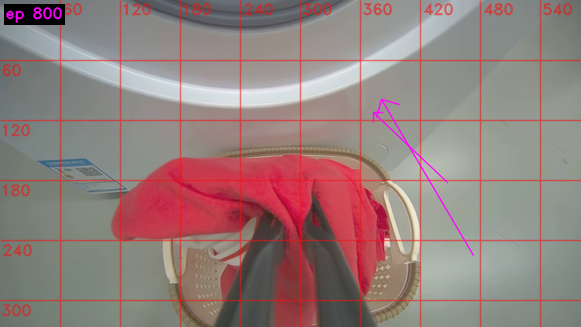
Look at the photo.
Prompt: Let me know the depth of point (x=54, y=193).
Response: 0.34 m

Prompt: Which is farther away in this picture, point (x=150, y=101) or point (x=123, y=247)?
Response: Point (x=123, y=247)

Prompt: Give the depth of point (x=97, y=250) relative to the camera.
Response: 0.32 m

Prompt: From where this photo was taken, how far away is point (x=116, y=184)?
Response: 0.34 m

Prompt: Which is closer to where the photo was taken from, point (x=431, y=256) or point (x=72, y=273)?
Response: Point (x=72, y=273)

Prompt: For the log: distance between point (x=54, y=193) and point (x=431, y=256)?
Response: 0.72 m

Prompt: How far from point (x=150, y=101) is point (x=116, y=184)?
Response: 0.20 m

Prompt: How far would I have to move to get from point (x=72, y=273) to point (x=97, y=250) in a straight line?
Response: 0.04 m

